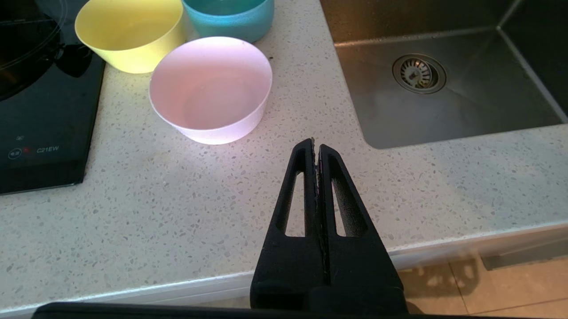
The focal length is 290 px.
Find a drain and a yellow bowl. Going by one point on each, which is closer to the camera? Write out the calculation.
Drain: pixel (419, 72), depth ≈ 65.4 cm
Yellow bowl: pixel (131, 30), depth ≈ 36.4 cm
Comparison: 36.4 < 65.4
Closer: yellow bowl
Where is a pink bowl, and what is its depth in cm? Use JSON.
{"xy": [211, 76], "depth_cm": 32.1}
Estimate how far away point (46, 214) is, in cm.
27.1
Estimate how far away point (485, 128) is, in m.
0.570
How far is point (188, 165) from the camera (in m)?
0.291
